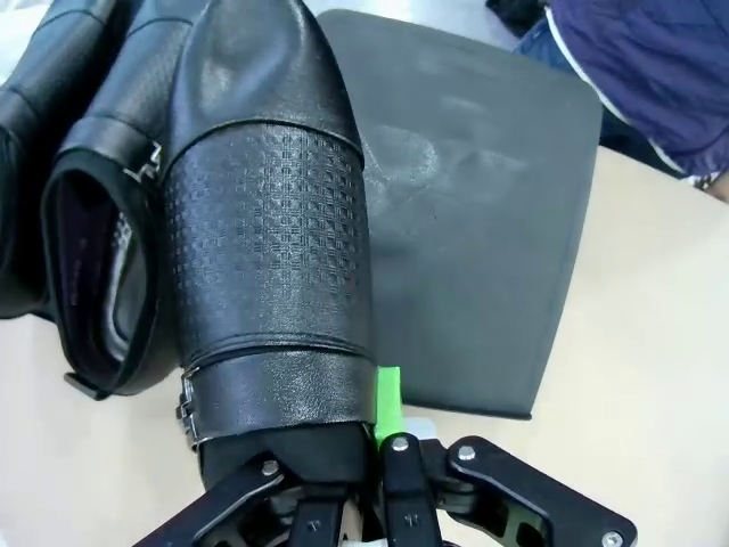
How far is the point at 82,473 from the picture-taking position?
30.5cm

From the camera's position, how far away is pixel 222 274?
107 mm

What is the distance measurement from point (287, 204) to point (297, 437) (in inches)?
2.44

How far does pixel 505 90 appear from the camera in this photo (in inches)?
9.55

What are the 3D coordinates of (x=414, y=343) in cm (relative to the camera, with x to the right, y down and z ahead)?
(3.2, 4.2, 26.8)

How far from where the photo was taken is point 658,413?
35.4 cm

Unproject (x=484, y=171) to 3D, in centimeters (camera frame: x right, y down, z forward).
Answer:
(7.6, -6.9, 25.0)

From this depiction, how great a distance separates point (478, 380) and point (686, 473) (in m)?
0.362

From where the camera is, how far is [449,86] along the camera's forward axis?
242 mm

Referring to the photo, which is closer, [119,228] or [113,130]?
[113,130]

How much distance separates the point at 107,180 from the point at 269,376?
4.93 inches

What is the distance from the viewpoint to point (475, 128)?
24.6cm

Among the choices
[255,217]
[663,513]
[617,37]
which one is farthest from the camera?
[663,513]

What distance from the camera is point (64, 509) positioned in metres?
0.298

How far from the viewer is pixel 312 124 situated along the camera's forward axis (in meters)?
0.114

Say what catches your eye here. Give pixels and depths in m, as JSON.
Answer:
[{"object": "textured black shoe", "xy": [268, 228], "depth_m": 0.108}, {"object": "bare platform", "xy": [478, 239], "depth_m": 0.258}]

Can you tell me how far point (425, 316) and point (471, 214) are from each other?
0.072m

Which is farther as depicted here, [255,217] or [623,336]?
[623,336]
